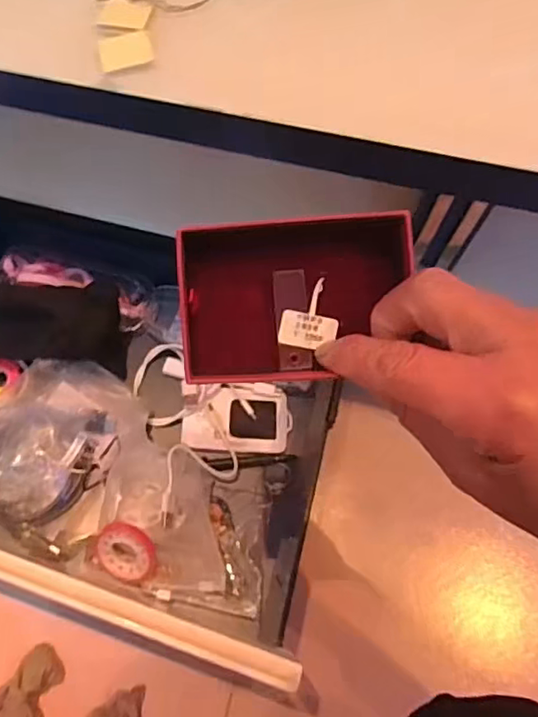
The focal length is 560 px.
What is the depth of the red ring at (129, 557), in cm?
47.1
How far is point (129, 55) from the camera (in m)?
0.34
